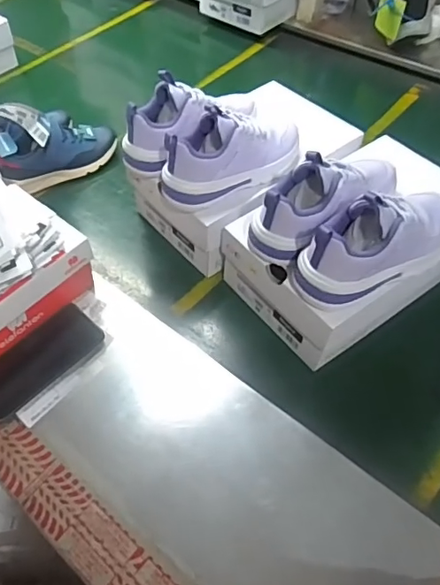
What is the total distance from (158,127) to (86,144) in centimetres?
24.5

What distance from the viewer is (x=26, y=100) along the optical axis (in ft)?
3.508

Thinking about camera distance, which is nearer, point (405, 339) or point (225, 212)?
point (225, 212)

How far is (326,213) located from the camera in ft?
1.838

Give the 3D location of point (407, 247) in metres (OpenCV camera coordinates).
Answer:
(0.191, -0.048, 0.554)

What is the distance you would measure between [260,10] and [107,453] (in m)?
0.943

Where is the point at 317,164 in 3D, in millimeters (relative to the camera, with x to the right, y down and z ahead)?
(99, -137, 546)

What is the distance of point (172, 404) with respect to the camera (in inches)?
23.27

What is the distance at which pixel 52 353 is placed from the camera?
27.21 inches

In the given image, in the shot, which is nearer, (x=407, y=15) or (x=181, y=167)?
(x=181, y=167)

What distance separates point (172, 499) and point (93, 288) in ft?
0.959

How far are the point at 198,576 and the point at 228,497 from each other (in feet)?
0.261

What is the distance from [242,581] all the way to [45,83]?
1.051m

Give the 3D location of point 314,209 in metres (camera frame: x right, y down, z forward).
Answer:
(0.100, -0.092, 0.566)

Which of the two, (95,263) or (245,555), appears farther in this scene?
(95,263)

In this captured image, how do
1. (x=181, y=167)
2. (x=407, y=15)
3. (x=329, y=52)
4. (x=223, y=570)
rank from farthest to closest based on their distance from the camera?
(x=329, y=52) > (x=407, y=15) > (x=181, y=167) > (x=223, y=570)

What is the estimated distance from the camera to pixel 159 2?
120.7 cm

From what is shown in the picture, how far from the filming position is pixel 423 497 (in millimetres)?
575

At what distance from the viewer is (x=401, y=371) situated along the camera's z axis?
77.9cm

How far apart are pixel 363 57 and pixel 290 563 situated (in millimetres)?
1012

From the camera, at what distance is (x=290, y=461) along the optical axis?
1.782 feet

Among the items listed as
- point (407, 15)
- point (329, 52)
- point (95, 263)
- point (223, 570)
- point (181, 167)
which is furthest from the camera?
point (329, 52)

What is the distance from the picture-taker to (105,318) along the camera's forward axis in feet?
2.135
